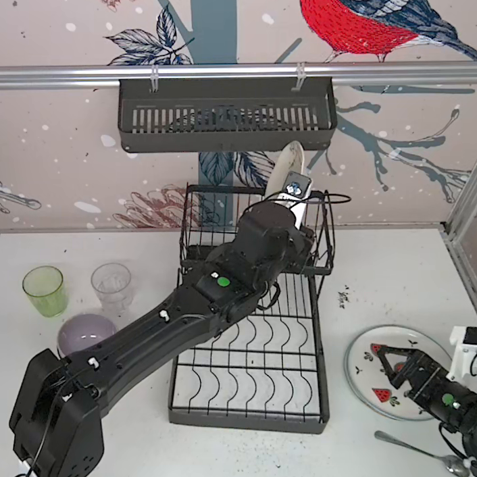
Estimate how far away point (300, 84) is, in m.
0.935
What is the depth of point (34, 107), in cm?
102.3
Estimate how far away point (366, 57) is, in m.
0.954
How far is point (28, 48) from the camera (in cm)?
92.6
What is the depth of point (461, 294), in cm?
111.4
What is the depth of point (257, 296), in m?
0.613
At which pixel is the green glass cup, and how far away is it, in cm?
(44, 284), 102.7 cm
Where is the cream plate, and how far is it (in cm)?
(291, 154), 87.0 cm
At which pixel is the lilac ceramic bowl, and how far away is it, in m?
(73, 337), 0.941 m
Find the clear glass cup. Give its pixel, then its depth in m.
(112, 282), 1.089 m
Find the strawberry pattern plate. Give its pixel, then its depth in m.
(365, 371), 0.963 m
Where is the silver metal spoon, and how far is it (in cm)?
(459, 467), 86.4 cm
